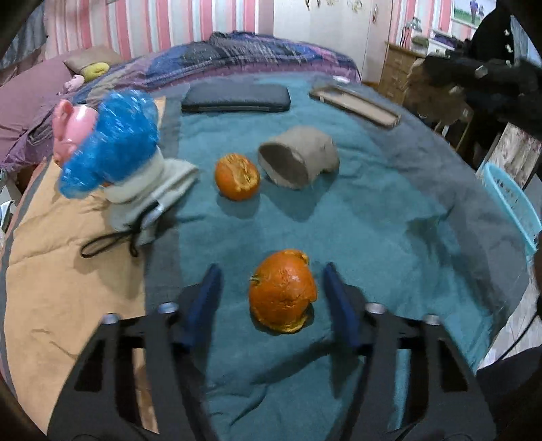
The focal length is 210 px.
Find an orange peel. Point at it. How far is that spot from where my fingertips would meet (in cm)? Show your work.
Where the fingertips would meet: at (270, 270), depth ≈ 13.1 cm
Orange peel: at (283, 292), depth ≈ 9.0 cm
Forward = object depth − fingertip depth = 9.0 − 13.1 = -4.1 cm
Right of the fingertips ≈ 0.6 cm
Down from the fingertips ≈ -0.1 cm
Straight-line distance = √(forward² + right² + down²) = √((-4.1)² + 0.6² + (-0.1)²) = 4.1 cm
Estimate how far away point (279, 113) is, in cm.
25.5
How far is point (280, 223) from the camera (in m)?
0.145
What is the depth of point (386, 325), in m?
0.061
